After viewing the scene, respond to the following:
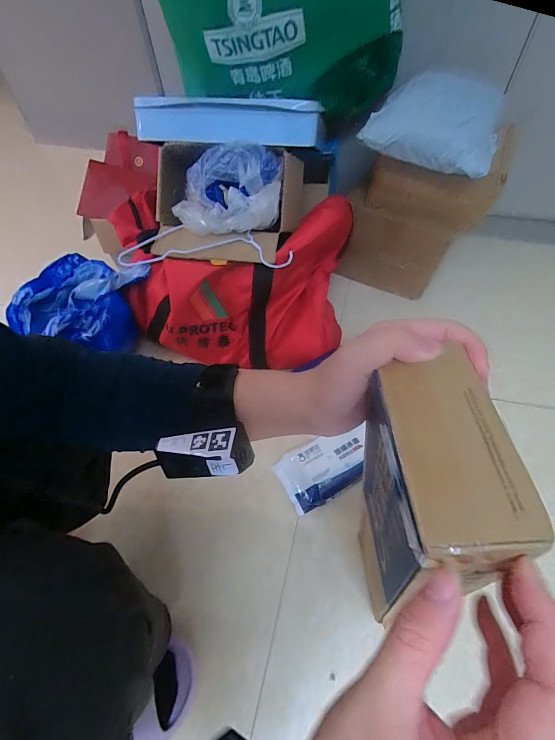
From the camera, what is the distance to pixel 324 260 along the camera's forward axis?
680 mm

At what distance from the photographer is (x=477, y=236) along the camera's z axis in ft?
2.902

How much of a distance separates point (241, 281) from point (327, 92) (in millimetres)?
380

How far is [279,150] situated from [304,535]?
0.650 meters

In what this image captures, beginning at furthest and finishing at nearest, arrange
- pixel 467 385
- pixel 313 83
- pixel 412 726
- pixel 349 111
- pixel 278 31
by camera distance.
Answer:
pixel 349 111 > pixel 313 83 > pixel 278 31 > pixel 467 385 > pixel 412 726

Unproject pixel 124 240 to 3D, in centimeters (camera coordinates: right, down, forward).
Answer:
(-30.4, -25.7, 68.9)

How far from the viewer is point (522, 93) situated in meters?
0.610

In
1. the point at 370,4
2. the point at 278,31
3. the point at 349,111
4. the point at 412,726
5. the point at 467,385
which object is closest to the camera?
the point at 412,726

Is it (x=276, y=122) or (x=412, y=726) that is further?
(x=276, y=122)

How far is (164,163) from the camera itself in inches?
25.29

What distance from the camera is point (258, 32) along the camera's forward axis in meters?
0.529

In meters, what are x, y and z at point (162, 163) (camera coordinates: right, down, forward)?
(-0.215, -0.385, 0.643)

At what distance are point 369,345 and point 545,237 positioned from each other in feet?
3.082

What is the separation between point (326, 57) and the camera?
531 mm

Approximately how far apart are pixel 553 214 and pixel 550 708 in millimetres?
1038

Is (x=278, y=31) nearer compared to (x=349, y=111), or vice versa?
(x=278, y=31)

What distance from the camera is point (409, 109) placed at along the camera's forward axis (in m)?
0.559

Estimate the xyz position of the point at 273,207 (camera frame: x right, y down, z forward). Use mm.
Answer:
(-7, -270, 570)

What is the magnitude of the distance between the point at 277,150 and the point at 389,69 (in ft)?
0.814

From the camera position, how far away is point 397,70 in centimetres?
56.0

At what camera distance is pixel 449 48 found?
545 millimetres

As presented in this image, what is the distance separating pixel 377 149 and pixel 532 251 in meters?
0.559

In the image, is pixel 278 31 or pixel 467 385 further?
pixel 278 31
